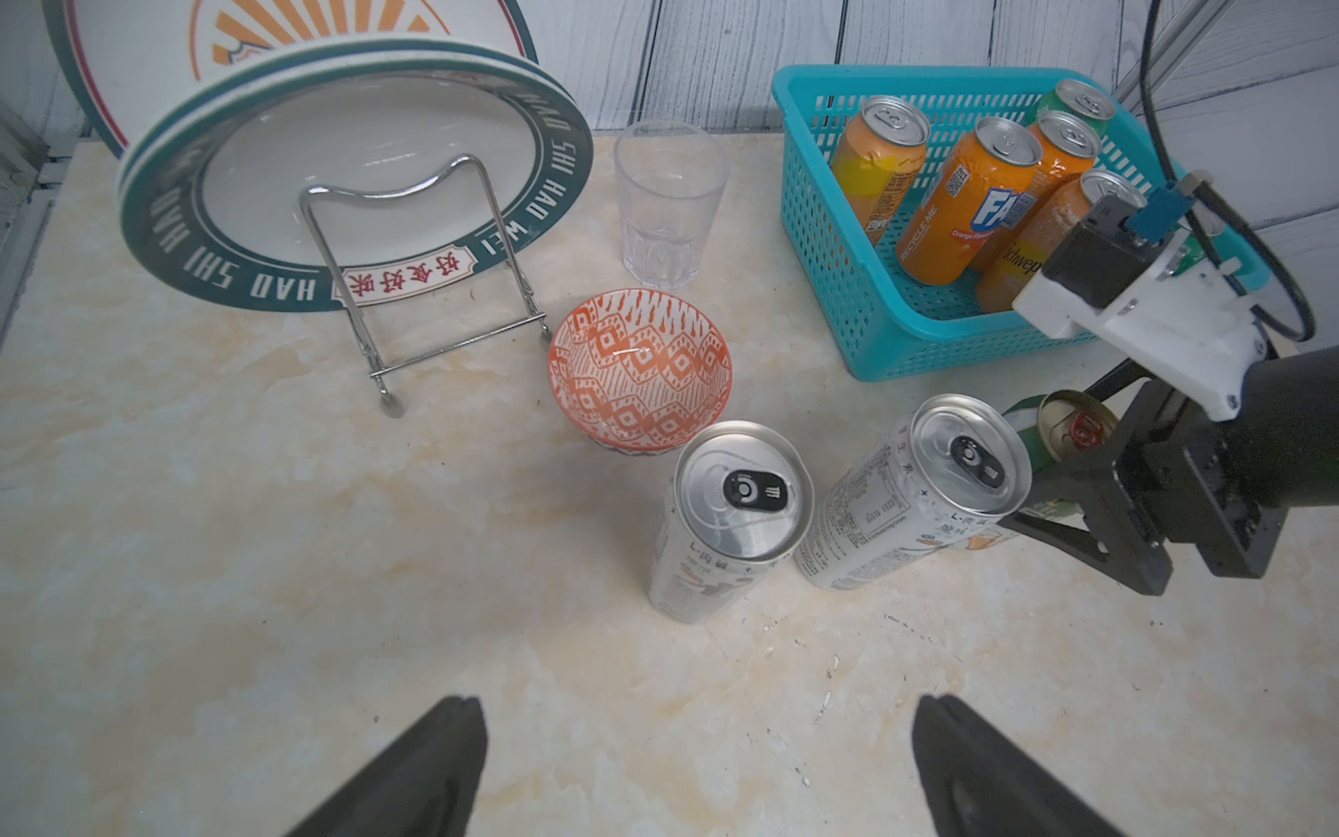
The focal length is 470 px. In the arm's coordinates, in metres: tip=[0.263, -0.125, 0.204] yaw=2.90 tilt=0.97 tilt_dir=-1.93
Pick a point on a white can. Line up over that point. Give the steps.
White can: at (946, 475)
Going straight down, the gripper lands at: (629, 711)
Offset right in the image ≈ 0.115 m
Offset up in the image ≈ 0.079 m
Image right, in the arm's axes = (cos(yaw), sin(yaw)) = (cos(2.90), sin(2.90)) = (-0.971, 0.239)
Image up, in the arm's axes = (-sin(yaw), cos(yaw)) = (-0.239, -0.971)
Move = offset right * image right + offset up * image up = 0.115 * (-0.971, 0.239) + 0.079 * (-0.239, -0.971) = (-0.131, -0.049) m
New position = tip + move = (0.263, -0.125) + (-0.131, -0.049) = (0.132, -0.174) m
Distance to move = sqrt((-0.131)^2 + (-0.049)^2) = 0.140 m
Lined up before the move (within 0.02 m)? 0.140 >= 0.02, so no
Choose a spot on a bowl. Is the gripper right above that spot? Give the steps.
Bowl: at (639, 356)
Going straight down, the gripper lands at: (629, 711)
Offset right in the image ≈ -0.007 m, after correcting for the viewing angle (in raw pixels, the point is right of the landing spot)
Offset up in the image ≈ 0.212 m
Image right, in the arm's axes = (cos(yaw), sin(yaw)) = (cos(2.90), sin(2.90)) = (-0.971, 0.239)
Image up, in the arm's axes = (-sin(yaw), cos(yaw)) = (-0.239, -0.971)
Move = offset right * image right + offset up * image up = -0.007 * (-0.971, 0.239) + 0.212 * (-0.239, -0.971) = (-0.044, -0.208) m
New position = tip + move = (0.263, -0.125) + (-0.044, -0.208) = (0.219, -0.333) m
Distance to move = sqrt((-0.044)^2 + (-0.208)^2) = 0.213 m
Lined up (within 0.02 m)? 0.213 >= 0.02, so no
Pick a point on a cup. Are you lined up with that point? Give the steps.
Cup: at (681, 213)
Going straight down, the gripper lands at: (629, 711)
Offset right in the image ≈ 0.014 m
Offset up in the image ≈ 0.283 m
Image right, in the arm's axes = (cos(yaw), sin(yaw)) = (cos(2.90), sin(2.90)) = (-0.971, 0.239)
Image up, in the arm's axes = (-sin(yaw), cos(yaw)) = (-0.239, -0.971)
Move = offset right * image right + offset up * image up = 0.014 * (-0.971, 0.239) + 0.283 * (-0.239, -0.971) = (-0.081, -0.271) m
New position = tip + move = (0.263, -0.125) + (-0.081, -0.271) = (0.182, -0.396) m
Distance to move = sqrt((-0.081)^2 + (-0.271)^2) = 0.283 m
Lined up (within 0.02 m)? 0.283 >= 0.02, so no
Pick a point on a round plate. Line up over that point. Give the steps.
Round plate: at (356, 111)
Going straight down, the gripper lands at: (629, 711)
Offset right in the image ≈ -0.130 m
Offset up in the image ≈ 0.194 m
Image right, in the arm's axes = (cos(yaw), sin(yaw)) = (cos(2.90), sin(2.90)) = (-0.971, 0.239)
Image up, in the arm's axes = (-sin(yaw), cos(yaw)) = (-0.239, -0.971)
Move = offset right * image right + offset up * image up = -0.130 * (-0.971, 0.239) + 0.194 * (-0.239, -0.971) = (0.080, -0.219) m
New position = tip + move = (0.263, -0.125) + (0.080, -0.219) = (0.343, -0.344) m
Distance to move = sqrt(0.080^2 + (-0.219)^2) = 0.233 m
Lined up before the move (within 0.02 m)? 0.233 >= 0.02, so no
